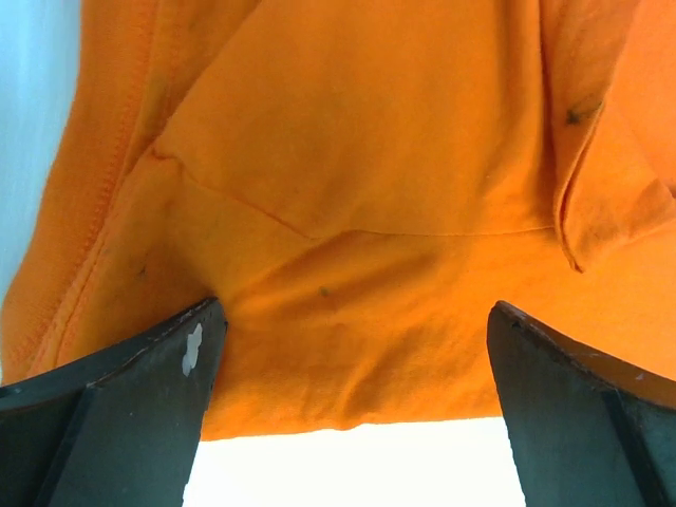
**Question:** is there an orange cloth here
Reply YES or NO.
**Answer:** YES.

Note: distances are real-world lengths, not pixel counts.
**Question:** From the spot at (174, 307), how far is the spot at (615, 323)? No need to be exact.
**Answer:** Estimated: 20 centimetres.

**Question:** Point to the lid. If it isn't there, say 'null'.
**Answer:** null

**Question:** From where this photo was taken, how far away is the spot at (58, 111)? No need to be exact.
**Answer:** That's 12 centimetres.

